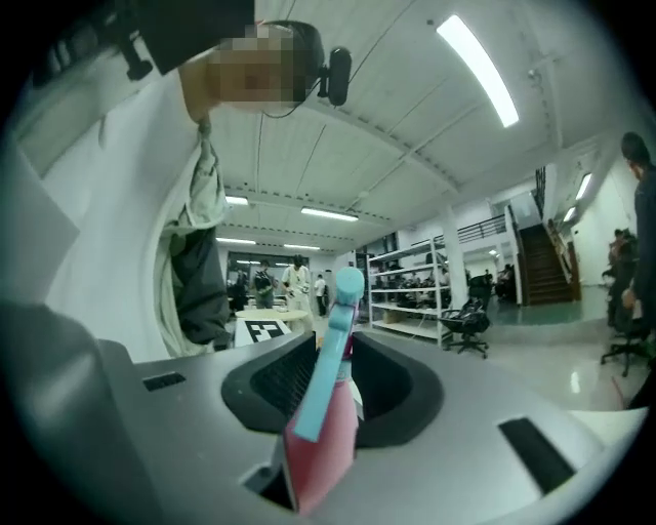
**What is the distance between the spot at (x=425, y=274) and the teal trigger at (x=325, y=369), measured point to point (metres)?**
Approx. 3.6 m

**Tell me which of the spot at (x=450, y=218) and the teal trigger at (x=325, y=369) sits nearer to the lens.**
The teal trigger at (x=325, y=369)

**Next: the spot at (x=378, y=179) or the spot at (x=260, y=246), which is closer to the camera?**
The spot at (x=378, y=179)

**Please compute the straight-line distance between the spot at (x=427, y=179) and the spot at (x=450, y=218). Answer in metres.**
Approx. 0.9 m

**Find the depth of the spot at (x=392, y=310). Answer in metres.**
Approx. 3.4 m

